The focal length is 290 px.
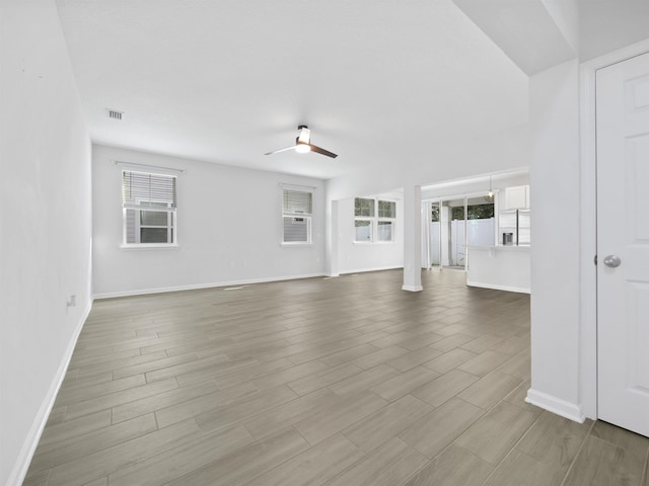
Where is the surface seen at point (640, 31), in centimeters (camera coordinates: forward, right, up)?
(148, 162, 109)

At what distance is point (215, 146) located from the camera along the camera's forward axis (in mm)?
5000

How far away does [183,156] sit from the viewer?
5.61 metres

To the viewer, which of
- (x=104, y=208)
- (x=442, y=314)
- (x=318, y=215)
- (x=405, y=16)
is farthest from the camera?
(x=318, y=215)

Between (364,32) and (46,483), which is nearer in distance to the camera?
(46,483)

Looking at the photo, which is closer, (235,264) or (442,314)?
(442,314)

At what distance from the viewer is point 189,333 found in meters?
3.16

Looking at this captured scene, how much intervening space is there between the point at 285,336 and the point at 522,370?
210cm

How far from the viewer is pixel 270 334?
309 cm

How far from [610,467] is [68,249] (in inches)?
152

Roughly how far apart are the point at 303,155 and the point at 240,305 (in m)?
3.00

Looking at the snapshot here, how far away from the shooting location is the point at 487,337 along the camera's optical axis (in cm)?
296

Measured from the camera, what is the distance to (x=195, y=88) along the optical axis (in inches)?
121

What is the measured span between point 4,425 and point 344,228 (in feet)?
25.0

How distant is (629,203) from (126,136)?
5760 millimetres

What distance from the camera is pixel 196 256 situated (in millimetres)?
5891

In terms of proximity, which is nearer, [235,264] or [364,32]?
[364,32]

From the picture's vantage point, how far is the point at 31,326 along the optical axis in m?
1.49

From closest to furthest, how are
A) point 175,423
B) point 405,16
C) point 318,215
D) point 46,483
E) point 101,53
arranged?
1. point 46,483
2. point 175,423
3. point 405,16
4. point 101,53
5. point 318,215

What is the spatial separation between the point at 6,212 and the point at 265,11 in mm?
1957

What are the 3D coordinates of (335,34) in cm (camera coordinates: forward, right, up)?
(227, 8, 164)

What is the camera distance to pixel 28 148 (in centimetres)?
147

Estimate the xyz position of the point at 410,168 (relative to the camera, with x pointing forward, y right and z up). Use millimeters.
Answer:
(5684, 1695, 1474)
